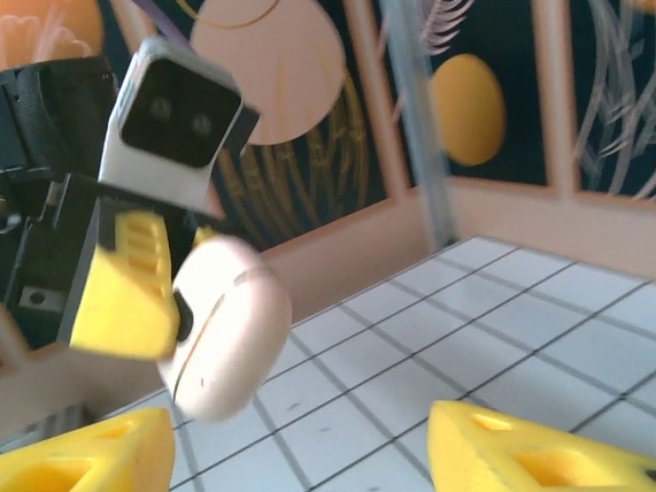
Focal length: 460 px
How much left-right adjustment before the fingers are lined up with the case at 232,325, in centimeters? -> left 1.7
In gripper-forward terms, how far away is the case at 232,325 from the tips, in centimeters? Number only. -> 3.3
